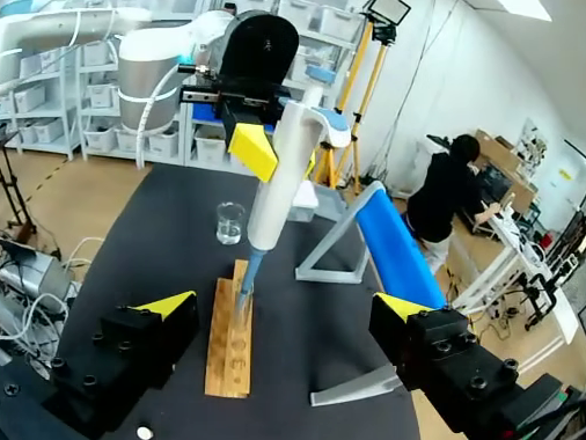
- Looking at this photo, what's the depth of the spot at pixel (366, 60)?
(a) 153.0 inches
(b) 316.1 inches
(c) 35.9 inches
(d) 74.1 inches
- d
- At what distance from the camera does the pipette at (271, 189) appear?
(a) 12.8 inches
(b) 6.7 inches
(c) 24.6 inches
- b
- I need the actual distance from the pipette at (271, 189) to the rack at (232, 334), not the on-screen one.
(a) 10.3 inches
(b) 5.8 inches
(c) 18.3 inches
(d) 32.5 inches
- a
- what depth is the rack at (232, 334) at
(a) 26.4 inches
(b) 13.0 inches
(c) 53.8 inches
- b
